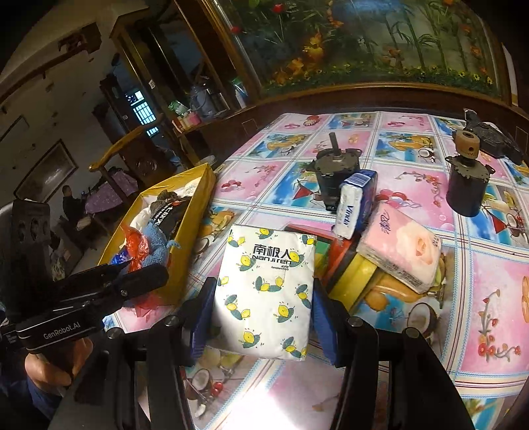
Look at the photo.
[request] Which of the black motors or the lemon-print tissue pack at (267, 291) survives longer if the picture is cropped downward from its top?
[reply] The lemon-print tissue pack
[request] For a viewer looking at a mirror reflection of this photo, which item sits on the right-hand side, the lemon-print tissue pack at (267, 291) or the Vinda tissue pack at (350, 205)?
[reply] The lemon-print tissue pack
[request] In photo terms, if a rope tied to the Vinda tissue pack at (350, 205) is pulled rightwards, does the Vinda tissue pack at (350, 205) move toward the centre or away from the centre?
[reply] Away from the centre
[request] In a top-to-bottom list of what's in the photo, would the Vinda tissue pack at (350, 205) be placed ahead of the lemon-print tissue pack at (267, 291)?
[reply] Yes
